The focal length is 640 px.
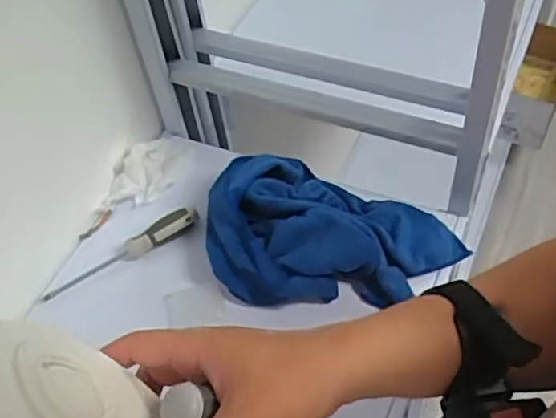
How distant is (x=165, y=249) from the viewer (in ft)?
2.43

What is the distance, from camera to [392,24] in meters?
1.29

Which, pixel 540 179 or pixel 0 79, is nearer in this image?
pixel 0 79

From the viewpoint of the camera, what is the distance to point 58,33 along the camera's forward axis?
725 millimetres

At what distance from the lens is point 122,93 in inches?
31.71

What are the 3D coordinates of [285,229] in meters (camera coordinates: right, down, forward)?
(0.008, 0.022, 0.679)

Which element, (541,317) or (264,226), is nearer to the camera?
(541,317)

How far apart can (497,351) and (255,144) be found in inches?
26.47

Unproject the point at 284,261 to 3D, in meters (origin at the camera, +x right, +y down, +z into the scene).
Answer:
(0.007, 0.054, 0.667)

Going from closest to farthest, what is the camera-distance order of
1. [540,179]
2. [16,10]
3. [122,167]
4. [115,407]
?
[115,407]
[16,10]
[122,167]
[540,179]

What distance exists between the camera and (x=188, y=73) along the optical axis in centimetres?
79.2

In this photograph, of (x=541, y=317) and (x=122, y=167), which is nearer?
(x=541, y=317)

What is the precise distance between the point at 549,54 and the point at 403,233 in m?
1.53

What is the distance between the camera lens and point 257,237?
69.0cm

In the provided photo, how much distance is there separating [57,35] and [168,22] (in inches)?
5.12

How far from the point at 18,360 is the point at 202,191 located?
0.51 meters

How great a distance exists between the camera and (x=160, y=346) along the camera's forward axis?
37.5cm

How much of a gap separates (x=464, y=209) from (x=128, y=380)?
0.49 meters

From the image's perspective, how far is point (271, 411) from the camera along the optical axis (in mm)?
336

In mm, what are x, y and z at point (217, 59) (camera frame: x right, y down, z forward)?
(-76, -189, 814)

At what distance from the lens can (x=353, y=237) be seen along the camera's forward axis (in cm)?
65.2

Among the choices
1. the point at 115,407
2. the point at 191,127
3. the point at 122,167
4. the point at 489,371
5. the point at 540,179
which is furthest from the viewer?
the point at 540,179

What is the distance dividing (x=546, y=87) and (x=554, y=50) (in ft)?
0.37
